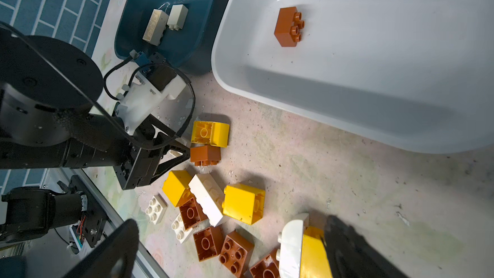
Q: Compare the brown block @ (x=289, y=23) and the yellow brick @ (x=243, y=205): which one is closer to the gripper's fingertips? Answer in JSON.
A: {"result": "yellow brick"}
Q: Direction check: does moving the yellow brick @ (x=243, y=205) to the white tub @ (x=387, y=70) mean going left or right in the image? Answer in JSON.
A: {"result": "right"}
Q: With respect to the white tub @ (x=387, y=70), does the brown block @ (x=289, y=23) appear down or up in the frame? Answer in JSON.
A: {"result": "up"}
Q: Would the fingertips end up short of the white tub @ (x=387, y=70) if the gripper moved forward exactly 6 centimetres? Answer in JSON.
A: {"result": true}
